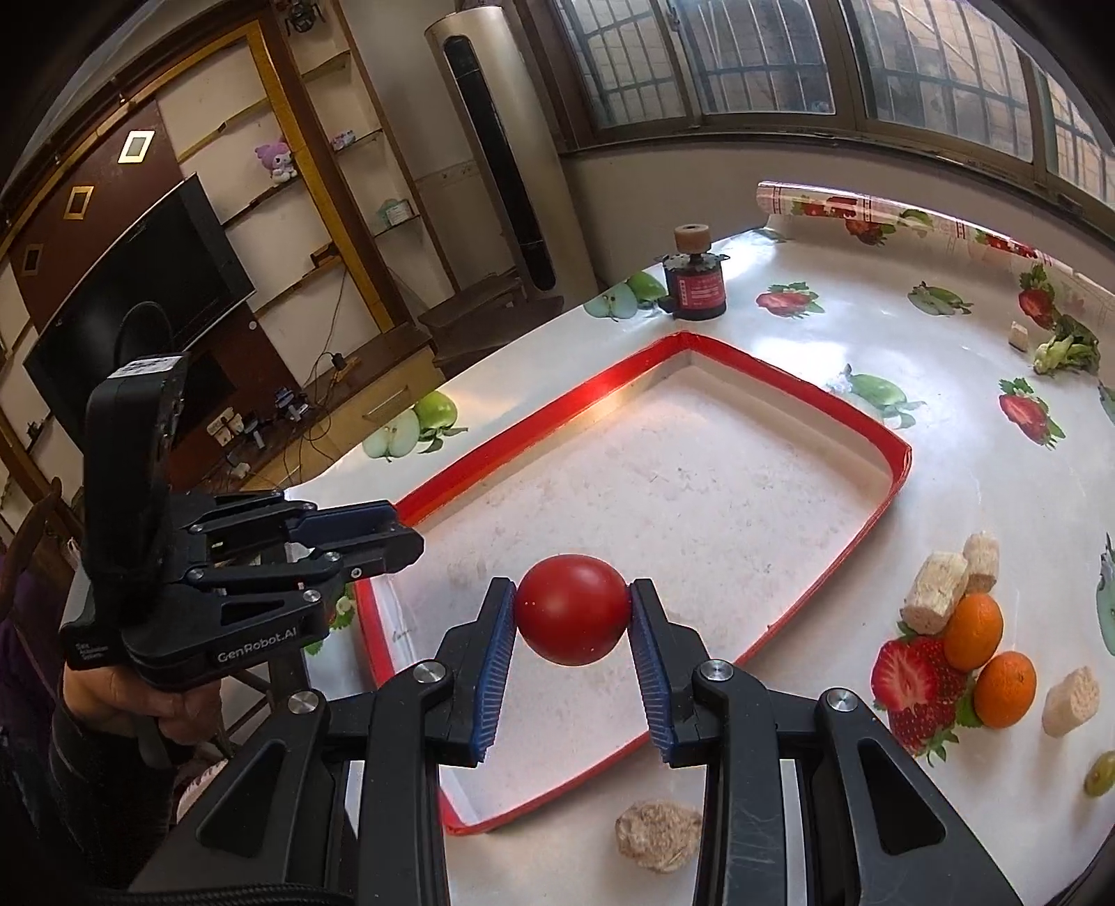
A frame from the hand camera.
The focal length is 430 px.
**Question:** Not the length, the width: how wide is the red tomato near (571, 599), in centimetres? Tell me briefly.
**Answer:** Roughly 3.0 centimetres.

